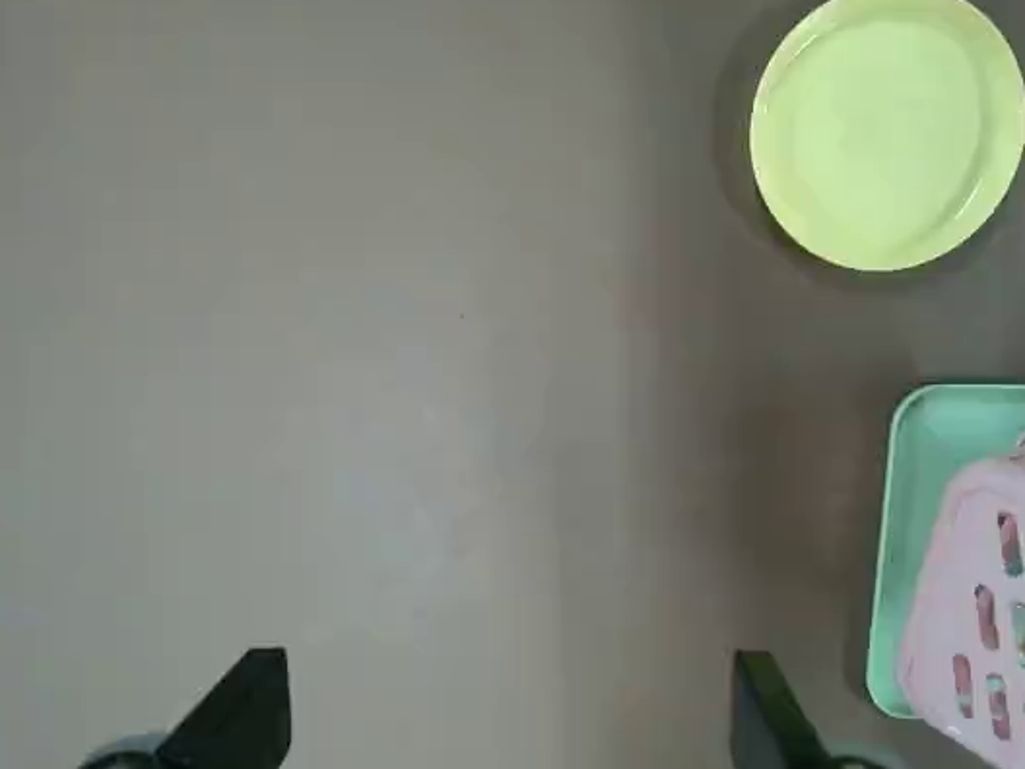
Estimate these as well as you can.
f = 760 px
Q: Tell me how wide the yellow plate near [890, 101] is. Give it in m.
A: 0.19 m
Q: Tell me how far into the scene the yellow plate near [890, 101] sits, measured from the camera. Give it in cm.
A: 51 cm
